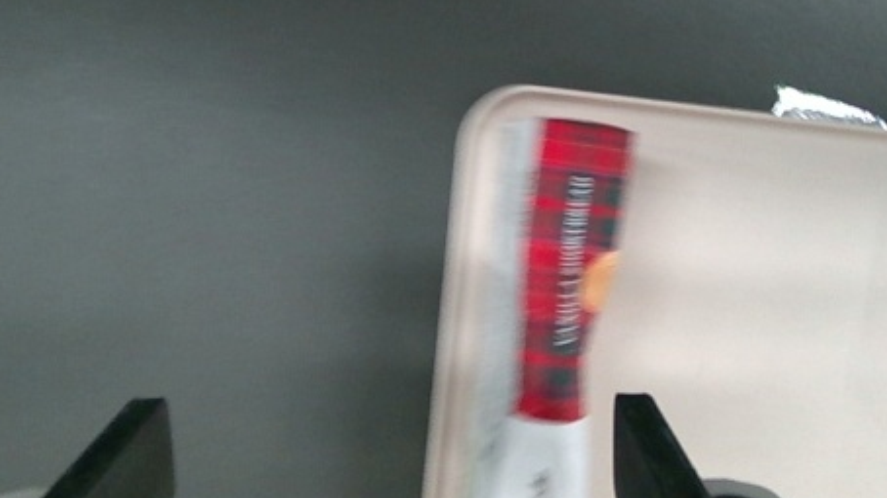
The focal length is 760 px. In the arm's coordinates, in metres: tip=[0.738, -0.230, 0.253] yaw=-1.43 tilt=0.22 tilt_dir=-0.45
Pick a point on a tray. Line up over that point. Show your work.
Tray: pixel (803, 309)
Where the gripper would land: (363, 264)
Error right in the picture ≈ 0.249 m
Error up in the picture ≈ -0.033 m
Picture right, in the arm's axes = (cos(yaw), sin(yaw)) = (cos(-1.43), sin(-1.43)) = (0.140, -0.990)
Picture up, in the arm's axes = (-sin(yaw), cos(yaw)) = (0.990, 0.140)
Move = error right * picture right + error up * picture up = 0.249 * (0.140, -0.990) + (-0.033) * (0.990, 0.140) = (0.002, -0.251) m
Target = tip + move = (0.738, -0.230) + (0.002, -0.251) = (0.740, -0.481) m
Distance to move = sqrt(0.002^2 + (-0.251)^2) = 0.251 m
Already lined up (within 0.02 m)? 0.251 >= 0.02, so no
